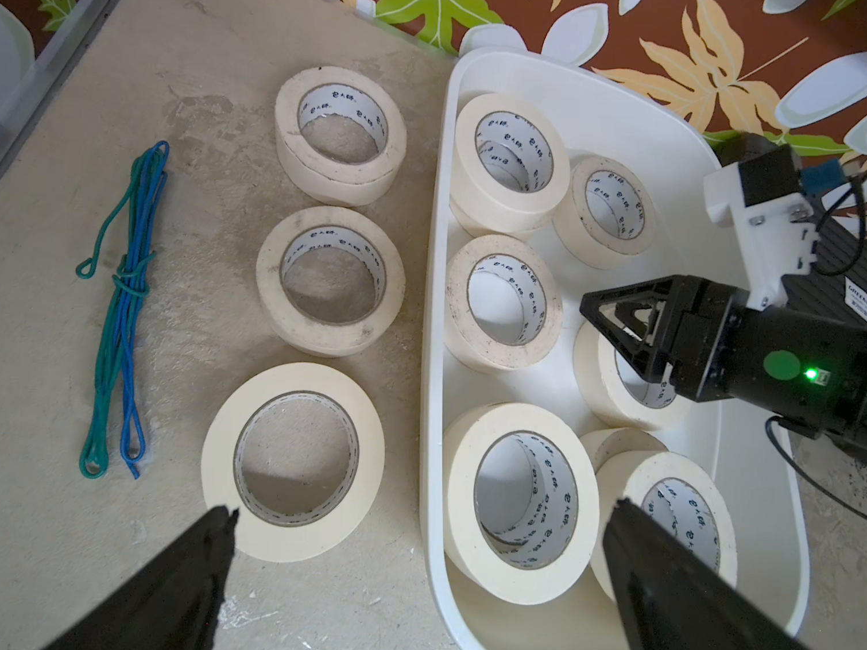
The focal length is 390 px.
### Please estimate how far the art tape roll @ (277,537) lies ahead of the gripper tips along its pointing axis. Report lengths in cm. Use a full sentence.
The approach depth from the fingertips to the art tape roll @ (277,537) is about 9.3 centimeters.

### How far across, left or right, is the top roll @ (510,163) from the jaws? Report lengths in cm. Use a full sentence.
The sideways correction needed to align the end effector with the top roll @ (510,163) is 8.8 centimeters right.

### Tell me which way, left or right, the TCP should go for the art tape roll @ (277,537). Use a full sentence.
Relative to the gripper, the art tape roll @ (277,537) is on the left.

### on the wrist cam picture how far up or down is the top roll @ (510,163) from where the fingers aim
Report lengths in cm. Use a full sentence.
Looking through the wrist camera, the vertical separation between the gripper's forward line and the top roll @ (510,163) is 3.2 centimeters up.

### fingertips to the top roll @ (510,163), forward component along the tool axis only? Report lengths in cm. Use a full sentence.
The remaining forward travel before the fingers are even with the top roll @ (510,163) is 36.8 centimeters.

